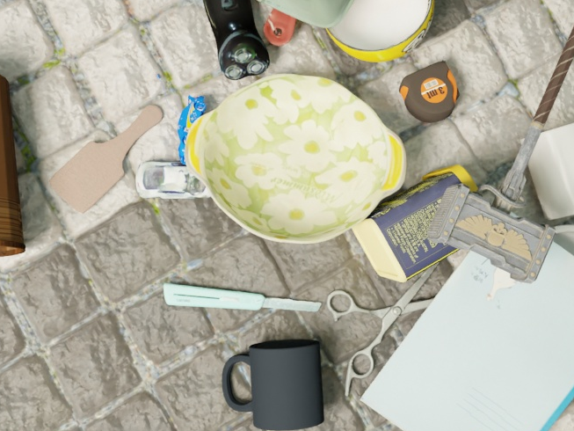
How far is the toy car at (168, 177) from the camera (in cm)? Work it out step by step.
Edges: (135, 187), (206, 187)
True size across the line of sight ≈ 7.3 cm
Size in the image = 206 - 135 = 71 px
Focal length ≈ 810 px
Depth = focal length · true size / size in the image = 810 · 7.3 / 71 = 83.3 cm
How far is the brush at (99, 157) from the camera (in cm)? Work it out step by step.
Edges: (62, 200), (161, 108)
True size across the line of sight ≈ 14.1 cm
Size in the image = √((161 - 62)² + (200 - 108)²) = 135 px
Depth = focal length · true size / size in the image = 810 · 14.1 / 135 = 84.6 cm
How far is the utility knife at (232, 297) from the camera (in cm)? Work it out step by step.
Edges: (163, 292), (319, 310)
True size across the line of sight ≈ 16.4 cm
Size in the image = √((319 - 163)² + (310 - 292)²) = 157 px
Depth = focal length · true size / size in the image = 810 · 16.4 / 157 = 84.6 cm
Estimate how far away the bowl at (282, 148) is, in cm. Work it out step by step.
Edges: (228, 217), (369, 104)
True size across the line of sight ≈ 18.2 cm
Size in the image = √((369 - 228)² + (217 - 104)²) = 181 px
Depth = focal length · true size / size in the image = 810 · 18.2 / 181 = 81.4 cm
